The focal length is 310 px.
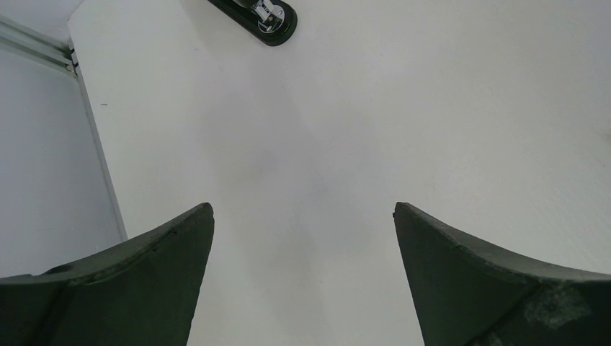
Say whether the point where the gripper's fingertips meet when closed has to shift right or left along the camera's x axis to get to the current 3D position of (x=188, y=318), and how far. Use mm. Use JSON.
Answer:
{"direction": "left", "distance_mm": 43}

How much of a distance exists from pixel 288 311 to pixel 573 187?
0.221m

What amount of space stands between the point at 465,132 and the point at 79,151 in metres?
0.481

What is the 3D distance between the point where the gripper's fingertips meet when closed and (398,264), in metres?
0.115

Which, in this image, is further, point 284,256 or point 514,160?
point 284,256

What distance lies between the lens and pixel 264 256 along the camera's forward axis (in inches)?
10.77

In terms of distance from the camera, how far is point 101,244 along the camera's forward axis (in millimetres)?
387

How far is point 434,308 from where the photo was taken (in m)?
0.105

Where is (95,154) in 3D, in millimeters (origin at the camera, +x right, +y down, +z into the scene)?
(-312, -31, 452)

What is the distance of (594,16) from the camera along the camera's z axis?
202 millimetres

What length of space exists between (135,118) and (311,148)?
0.235m

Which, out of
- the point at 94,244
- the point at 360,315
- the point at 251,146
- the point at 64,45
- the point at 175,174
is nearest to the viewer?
the point at 360,315

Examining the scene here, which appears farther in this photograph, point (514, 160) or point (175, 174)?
point (175, 174)

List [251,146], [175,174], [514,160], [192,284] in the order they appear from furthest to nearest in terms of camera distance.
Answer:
[175,174] > [251,146] > [514,160] > [192,284]

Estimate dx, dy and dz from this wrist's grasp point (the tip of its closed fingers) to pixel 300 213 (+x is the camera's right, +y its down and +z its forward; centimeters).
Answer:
(-0.5, 1.5, 11.6)

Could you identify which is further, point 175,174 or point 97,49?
point 97,49

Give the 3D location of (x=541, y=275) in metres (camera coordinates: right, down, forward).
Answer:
(0.047, 0.020, 0.062)

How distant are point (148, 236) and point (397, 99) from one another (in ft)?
0.678

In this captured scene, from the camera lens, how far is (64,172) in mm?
395

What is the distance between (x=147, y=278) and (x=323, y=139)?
198 mm

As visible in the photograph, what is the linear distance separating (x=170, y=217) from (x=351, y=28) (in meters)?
0.256

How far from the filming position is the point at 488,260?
0.258 ft

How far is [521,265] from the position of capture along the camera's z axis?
7.4 cm

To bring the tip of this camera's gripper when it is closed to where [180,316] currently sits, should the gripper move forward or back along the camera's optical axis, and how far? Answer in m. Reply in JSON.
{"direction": "back", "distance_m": 0.039}

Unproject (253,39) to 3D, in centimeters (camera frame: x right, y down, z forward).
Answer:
(-5.5, -13.8, 31.3)

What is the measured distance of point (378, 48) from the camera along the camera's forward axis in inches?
10.17

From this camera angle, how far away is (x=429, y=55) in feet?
0.789
